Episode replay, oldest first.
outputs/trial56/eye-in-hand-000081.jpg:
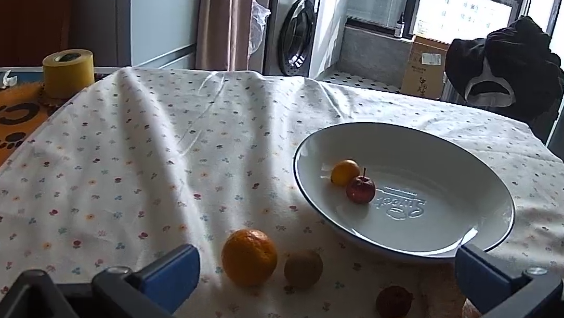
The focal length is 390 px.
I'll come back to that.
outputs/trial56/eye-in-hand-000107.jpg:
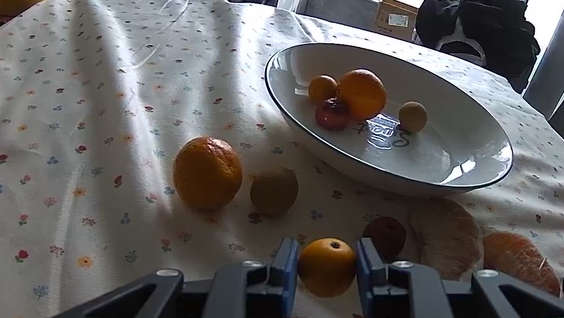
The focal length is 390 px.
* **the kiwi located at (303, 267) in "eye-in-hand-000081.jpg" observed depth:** 10.1 inches
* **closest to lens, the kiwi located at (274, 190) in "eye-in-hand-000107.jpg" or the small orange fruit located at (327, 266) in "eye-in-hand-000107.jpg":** The small orange fruit
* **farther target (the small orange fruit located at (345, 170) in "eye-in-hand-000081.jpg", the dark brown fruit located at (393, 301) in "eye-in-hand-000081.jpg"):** The small orange fruit
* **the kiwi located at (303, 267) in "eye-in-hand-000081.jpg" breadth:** 1.1 inches
